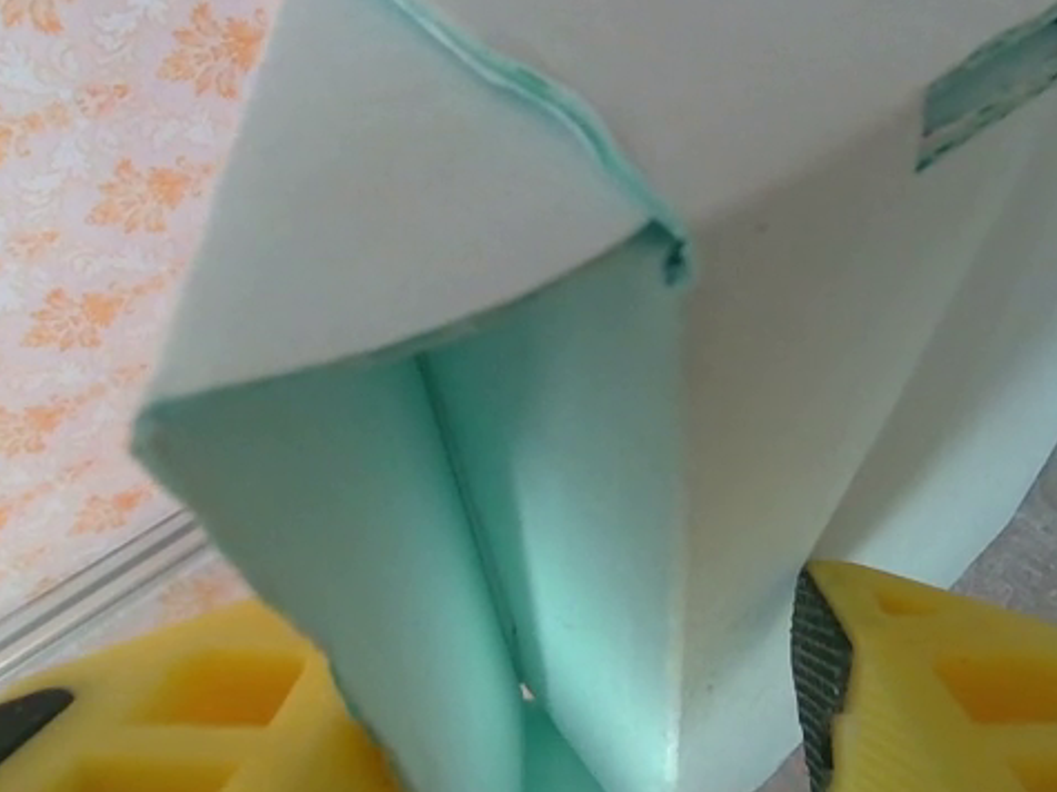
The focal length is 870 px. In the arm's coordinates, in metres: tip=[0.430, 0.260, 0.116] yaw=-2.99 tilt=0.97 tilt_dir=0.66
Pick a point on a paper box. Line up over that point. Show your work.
Paper box: pixel (728, 154)
Going straight down, the gripper lands at: (624, 595)
Error right in the picture ≈ 0.000 m
Error up in the picture ≈ 0.060 m
Picture right, in the arm's axes = (cos(yaw), sin(yaw)) = (cos(-2.99), sin(-2.99)) = (-0.989, -0.151)
Picture up, in the arm's axes = (-sin(yaw), cos(yaw)) = (0.151, -0.989)
Move = error right × picture right + error up × picture up = 0.000 × (-0.989, -0.151) + 0.060 × (0.151, -0.989) = (0.009, -0.059) m
New position = tip + move = (0.430, 0.260) + (0.009, -0.059) = (0.439, 0.201) m
Length of the move = √(0.009² + (-0.059)²) = 0.060 m
Already lined up (within 0.02 m)? 0.060 ≥ 0.02, so no
